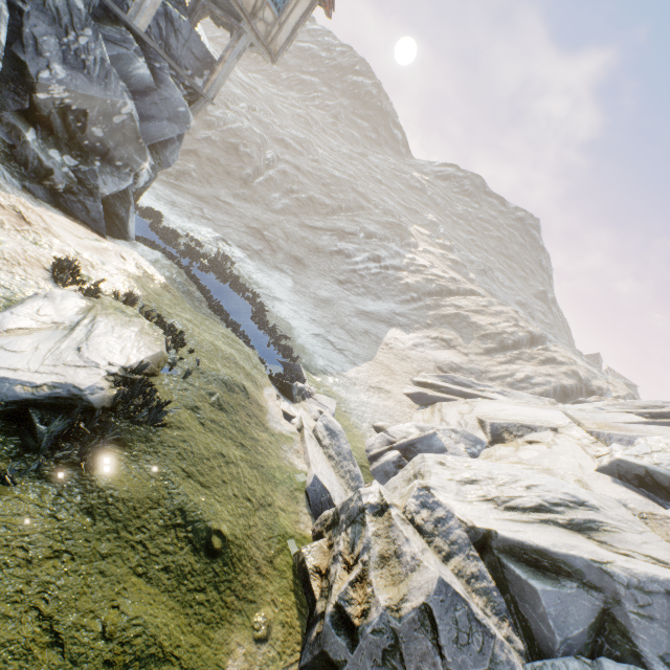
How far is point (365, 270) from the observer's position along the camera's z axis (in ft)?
111

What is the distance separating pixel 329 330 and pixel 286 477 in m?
15.2

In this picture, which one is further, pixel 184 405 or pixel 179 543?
pixel 184 405

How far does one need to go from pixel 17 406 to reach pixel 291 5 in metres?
17.2

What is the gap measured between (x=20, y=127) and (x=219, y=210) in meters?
20.0

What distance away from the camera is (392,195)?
214 ft

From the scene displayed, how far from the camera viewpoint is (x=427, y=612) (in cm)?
412

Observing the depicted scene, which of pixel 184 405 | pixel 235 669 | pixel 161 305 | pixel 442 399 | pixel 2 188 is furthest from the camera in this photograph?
pixel 442 399

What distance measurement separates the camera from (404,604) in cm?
436

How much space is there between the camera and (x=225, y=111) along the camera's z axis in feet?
122

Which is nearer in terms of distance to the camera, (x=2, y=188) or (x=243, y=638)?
(x=243, y=638)

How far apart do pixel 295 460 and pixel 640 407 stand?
1984 centimetres

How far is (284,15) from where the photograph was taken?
13609mm

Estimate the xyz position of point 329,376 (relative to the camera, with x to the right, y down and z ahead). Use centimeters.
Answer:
(-29, 207, 1677)

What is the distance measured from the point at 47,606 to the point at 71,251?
23.1ft

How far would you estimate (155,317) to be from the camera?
7.90 m

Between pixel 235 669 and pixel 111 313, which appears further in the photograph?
pixel 111 313

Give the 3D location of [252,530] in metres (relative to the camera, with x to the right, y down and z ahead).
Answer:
(-1.41, 3.34, 5.73)

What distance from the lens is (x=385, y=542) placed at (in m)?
5.45

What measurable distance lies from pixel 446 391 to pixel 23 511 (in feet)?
68.2

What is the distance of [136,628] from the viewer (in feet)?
11.0

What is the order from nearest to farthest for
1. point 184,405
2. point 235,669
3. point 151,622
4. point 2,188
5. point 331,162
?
point 151,622 < point 235,669 < point 184,405 < point 2,188 < point 331,162

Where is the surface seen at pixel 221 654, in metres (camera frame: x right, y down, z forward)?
(-1.34, 3.76, 3.94)
